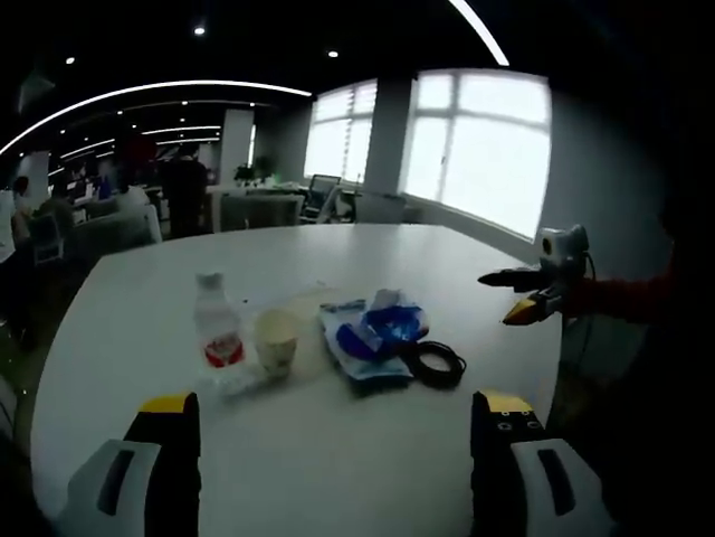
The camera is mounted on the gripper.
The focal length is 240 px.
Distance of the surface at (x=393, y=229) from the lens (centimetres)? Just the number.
106.7
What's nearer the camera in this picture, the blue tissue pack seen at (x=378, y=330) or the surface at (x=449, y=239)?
blue tissue pack seen at (x=378, y=330)
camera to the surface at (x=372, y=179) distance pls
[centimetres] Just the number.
297.5
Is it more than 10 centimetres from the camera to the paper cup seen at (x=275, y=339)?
Yes
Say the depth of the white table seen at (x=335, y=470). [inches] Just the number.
7.9
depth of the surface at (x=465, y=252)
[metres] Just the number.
0.906
